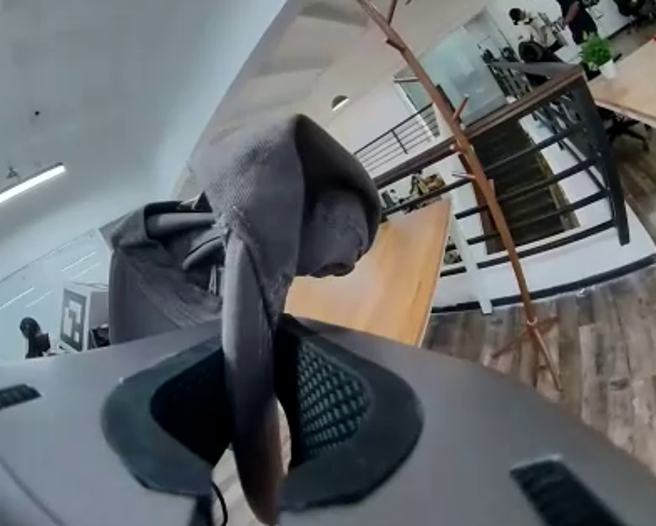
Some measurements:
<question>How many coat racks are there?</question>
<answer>Just one</answer>
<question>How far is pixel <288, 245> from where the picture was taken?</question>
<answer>9.3cm</answer>
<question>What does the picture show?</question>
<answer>A gripper is holding a piece of dark grey fabric in an office-like room with wooden tables, a coat rack and a railing around a stairwell.</answer>
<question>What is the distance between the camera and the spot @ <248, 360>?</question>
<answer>8.6cm</answer>
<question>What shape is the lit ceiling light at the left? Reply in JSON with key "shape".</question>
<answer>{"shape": "long straight bar"}</answer>
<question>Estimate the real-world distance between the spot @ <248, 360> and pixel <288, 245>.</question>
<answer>4.4cm</answer>
